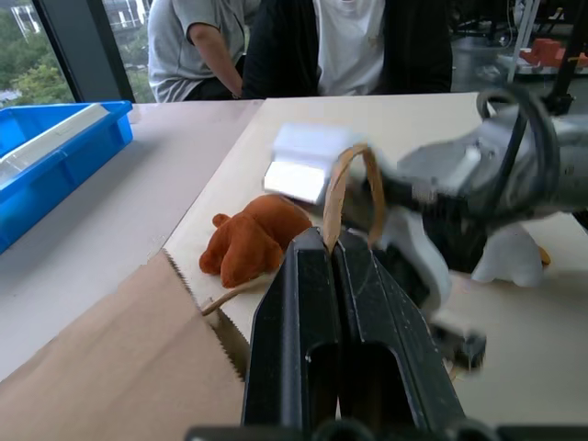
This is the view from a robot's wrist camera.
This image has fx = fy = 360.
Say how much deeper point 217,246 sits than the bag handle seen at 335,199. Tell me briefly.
9 inches more distance.
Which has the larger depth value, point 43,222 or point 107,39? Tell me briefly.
Point 107,39 is more distant.
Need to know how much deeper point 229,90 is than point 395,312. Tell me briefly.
Roughly 40 inches farther from the camera.
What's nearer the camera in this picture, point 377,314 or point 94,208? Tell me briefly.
Point 377,314 is closer to the camera.
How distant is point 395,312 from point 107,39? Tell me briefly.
I get 48 inches.
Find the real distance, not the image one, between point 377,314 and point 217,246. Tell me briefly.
That's roughly 10 inches.
